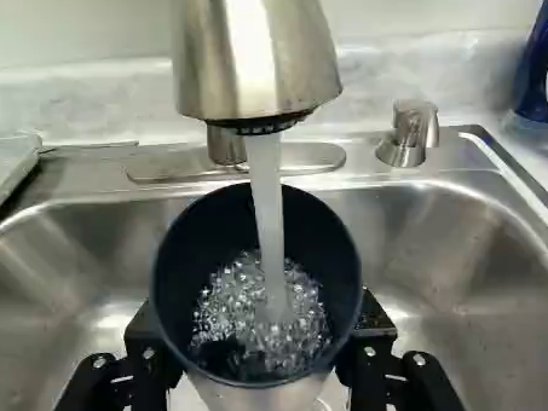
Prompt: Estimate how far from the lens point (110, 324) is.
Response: 399 millimetres

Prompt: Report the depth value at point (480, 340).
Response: 309 millimetres

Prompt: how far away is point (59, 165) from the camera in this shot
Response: 368 millimetres

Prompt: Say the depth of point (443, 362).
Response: 356 millimetres

